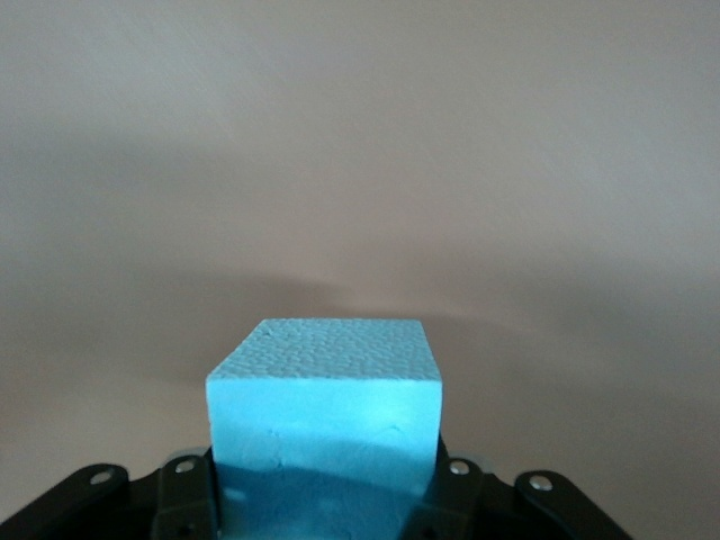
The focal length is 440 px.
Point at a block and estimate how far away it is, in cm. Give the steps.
Location: (323, 405)
Endpoints: (210, 429), (439, 429)
Size in pixels = 439 - 210 = 229 px
Real size: about 5.8 cm
Depth = focal length * real size / size in pixels = 440 * 5.8 / 229 = 11.1 cm
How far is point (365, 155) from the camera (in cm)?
21.3
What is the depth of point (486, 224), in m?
0.22
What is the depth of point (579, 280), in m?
0.22
